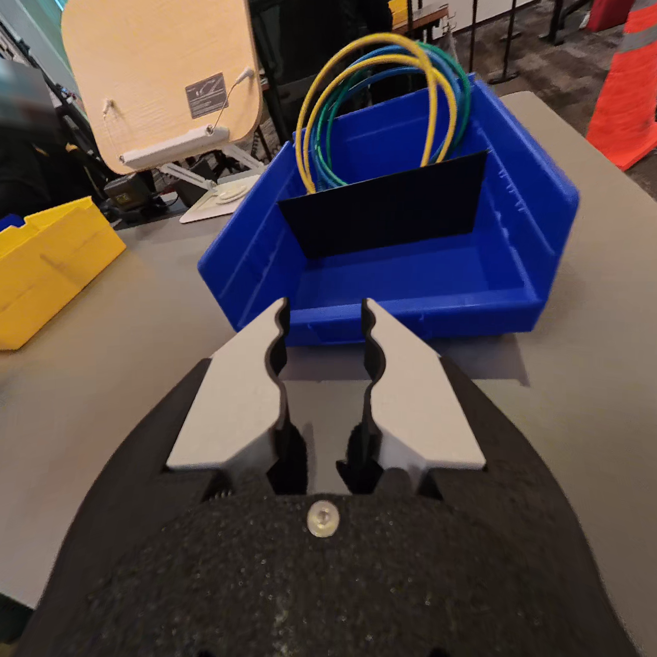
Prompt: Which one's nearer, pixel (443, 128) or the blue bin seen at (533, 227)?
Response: the blue bin seen at (533, 227)

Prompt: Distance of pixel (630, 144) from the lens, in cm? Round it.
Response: 125 centimeters

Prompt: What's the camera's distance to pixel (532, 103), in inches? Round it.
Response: 18 inches

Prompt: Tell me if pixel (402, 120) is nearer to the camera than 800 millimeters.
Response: yep

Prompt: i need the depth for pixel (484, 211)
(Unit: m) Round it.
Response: 0.24 meters

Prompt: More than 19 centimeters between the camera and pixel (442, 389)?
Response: nope

